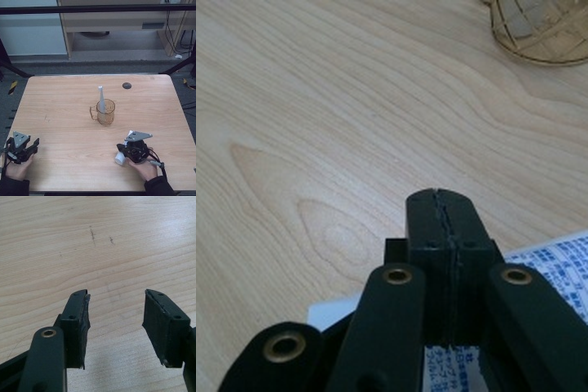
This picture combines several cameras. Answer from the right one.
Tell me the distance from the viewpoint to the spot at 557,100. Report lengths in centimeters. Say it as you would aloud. seventeen centimetres
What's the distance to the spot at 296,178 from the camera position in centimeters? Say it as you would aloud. seventeen centimetres
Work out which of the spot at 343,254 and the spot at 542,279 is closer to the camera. the spot at 542,279
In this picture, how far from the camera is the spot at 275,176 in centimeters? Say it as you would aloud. seventeen centimetres
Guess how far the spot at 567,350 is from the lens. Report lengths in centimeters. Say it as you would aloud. five centimetres
